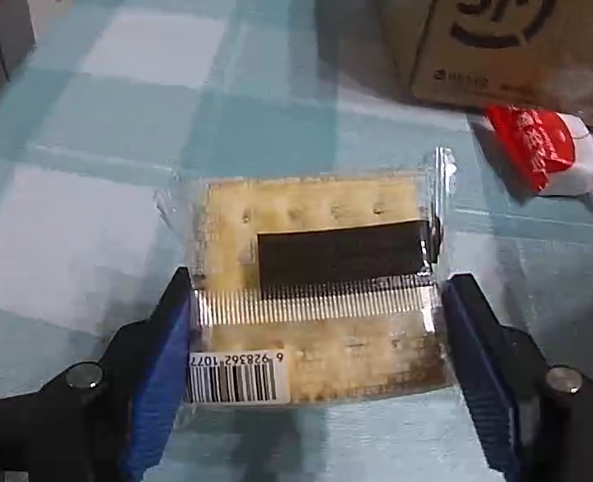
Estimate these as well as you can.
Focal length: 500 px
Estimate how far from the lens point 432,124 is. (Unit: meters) 0.303 m, roughly.
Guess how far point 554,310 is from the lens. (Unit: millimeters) It's 230 mm away.
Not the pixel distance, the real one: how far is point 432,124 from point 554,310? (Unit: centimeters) Approximately 14.1 cm.
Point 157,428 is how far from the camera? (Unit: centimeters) Close to 8.7 cm.
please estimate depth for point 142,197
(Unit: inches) Looks like 9.6 in.
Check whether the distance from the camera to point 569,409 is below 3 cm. Nope.
